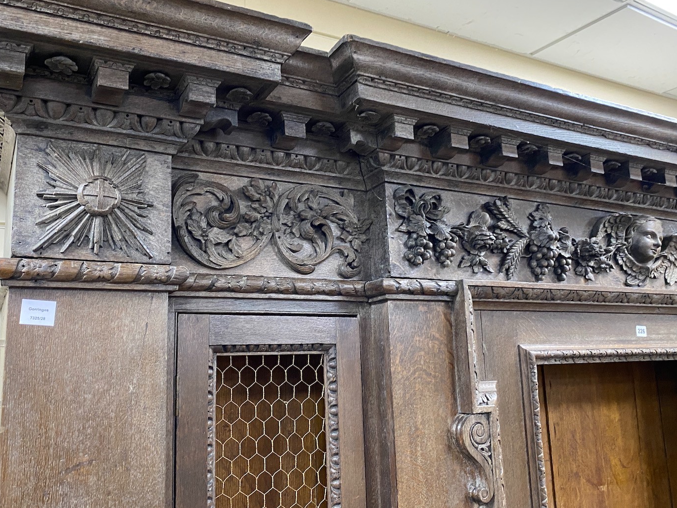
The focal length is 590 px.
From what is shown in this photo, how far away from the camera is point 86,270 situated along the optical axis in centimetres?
104

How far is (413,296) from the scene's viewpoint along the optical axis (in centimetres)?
136

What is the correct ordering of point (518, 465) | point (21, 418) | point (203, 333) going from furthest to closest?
point (518, 465) → point (203, 333) → point (21, 418)

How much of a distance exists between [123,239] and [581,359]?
1.25m

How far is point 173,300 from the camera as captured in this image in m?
1.19

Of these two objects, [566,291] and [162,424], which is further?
[566,291]

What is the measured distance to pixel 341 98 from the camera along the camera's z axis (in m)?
1.30

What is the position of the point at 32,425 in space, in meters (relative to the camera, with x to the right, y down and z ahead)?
(-0.51, 0.29, 0.97)

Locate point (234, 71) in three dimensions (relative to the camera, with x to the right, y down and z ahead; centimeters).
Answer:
(-19, -34, 110)

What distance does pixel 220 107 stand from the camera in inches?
47.5

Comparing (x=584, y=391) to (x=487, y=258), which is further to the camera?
(x=584, y=391)

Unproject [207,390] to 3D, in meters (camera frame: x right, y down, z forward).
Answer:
(-0.27, 0.28, 1.19)

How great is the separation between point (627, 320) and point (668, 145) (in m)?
0.52

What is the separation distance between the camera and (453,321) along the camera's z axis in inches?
55.3

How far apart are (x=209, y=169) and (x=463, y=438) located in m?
0.82

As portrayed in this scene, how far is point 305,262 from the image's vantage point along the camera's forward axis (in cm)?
133

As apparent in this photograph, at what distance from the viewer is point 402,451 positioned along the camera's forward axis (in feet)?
4.17

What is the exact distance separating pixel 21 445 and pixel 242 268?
1.73 ft

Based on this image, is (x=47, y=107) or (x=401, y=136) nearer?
(x=47, y=107)

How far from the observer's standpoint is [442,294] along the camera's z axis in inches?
55.1

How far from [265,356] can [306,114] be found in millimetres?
551

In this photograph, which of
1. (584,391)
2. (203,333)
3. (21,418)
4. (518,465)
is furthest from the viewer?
(584,391)

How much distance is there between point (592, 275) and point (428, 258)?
0.61 metres
